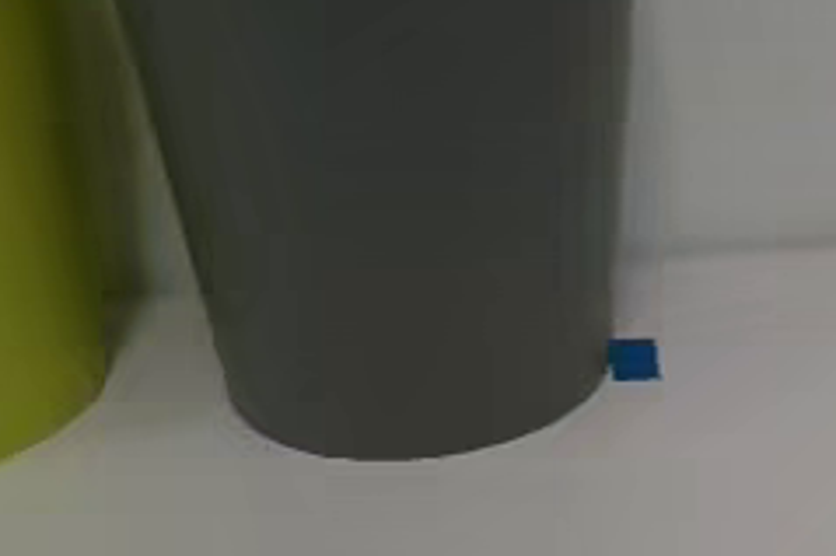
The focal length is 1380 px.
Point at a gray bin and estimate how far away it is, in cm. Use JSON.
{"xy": [383, 85], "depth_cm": 43.1}
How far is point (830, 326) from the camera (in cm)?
57.8
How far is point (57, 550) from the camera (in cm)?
46.7
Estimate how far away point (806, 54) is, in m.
0.620
